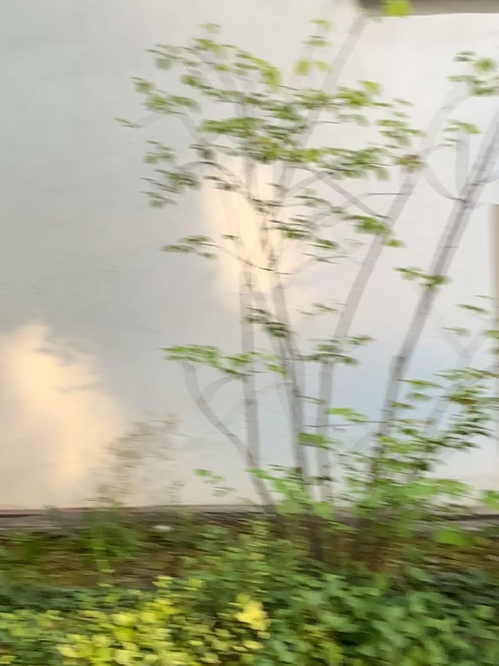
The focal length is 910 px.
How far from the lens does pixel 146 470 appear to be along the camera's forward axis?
4.91 metres

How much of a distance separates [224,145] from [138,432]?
213 cm

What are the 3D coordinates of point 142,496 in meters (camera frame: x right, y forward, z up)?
(-0.57, 4.86, -0.88)

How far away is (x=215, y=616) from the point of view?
8.16 feet

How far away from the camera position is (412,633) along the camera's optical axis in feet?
8.04

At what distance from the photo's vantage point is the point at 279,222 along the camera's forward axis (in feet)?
11.1

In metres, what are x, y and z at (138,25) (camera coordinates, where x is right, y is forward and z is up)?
(-0.42, 3.54, 1.17)

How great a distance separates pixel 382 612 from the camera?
249 cm

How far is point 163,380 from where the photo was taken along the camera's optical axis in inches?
193

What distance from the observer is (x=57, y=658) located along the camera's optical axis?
2.37m

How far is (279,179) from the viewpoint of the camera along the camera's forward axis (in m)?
3.37

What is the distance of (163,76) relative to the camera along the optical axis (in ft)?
11.3

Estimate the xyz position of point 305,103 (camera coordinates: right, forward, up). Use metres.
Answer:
(0.18, 2.89, 0.72)
